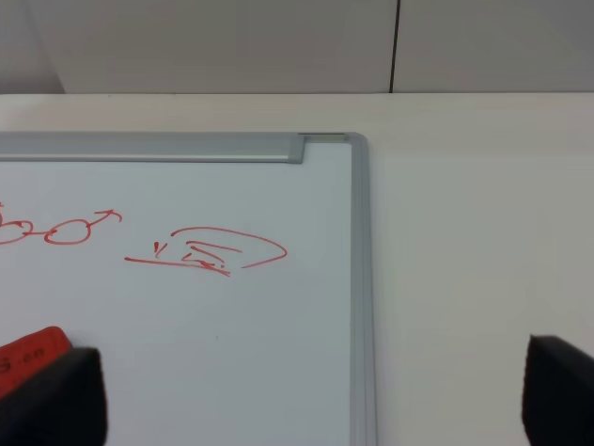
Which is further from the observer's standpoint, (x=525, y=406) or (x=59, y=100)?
(x=59, y=100)

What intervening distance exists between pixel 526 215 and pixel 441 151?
10.6 centimetres

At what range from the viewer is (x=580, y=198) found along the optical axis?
1.695ft

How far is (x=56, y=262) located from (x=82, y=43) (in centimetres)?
25.8

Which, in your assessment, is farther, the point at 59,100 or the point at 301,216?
the point at 59,100

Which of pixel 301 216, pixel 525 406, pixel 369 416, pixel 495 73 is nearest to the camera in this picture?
pixel 525 406

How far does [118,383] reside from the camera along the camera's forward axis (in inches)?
16.13

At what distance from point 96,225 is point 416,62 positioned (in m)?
0.36

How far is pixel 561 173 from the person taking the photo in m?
0.54

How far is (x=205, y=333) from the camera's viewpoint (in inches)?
17.11

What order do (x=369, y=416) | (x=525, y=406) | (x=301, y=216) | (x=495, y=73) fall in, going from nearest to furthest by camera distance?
(x=525, y=406), (x=369, y=416), (x=301, y=216), (x=495, y=73)

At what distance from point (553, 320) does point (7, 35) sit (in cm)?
59.9

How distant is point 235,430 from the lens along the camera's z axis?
38.3 centimetres

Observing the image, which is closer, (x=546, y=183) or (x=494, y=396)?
(x=494, y=396)

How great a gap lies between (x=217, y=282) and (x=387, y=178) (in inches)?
7.57

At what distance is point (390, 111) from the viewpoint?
61.2 cm

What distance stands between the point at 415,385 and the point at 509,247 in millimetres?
154

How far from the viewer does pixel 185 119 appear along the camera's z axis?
2.021 ft

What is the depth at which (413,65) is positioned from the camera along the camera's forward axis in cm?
60.9

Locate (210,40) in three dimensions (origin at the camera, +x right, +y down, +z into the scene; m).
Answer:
(-0.091, -0.190, 0.602)

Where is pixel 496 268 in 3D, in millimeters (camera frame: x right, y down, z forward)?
(162, 37, 466)

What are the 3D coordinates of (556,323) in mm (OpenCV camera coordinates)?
(194, 75, 431)

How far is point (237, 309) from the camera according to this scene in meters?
0.45
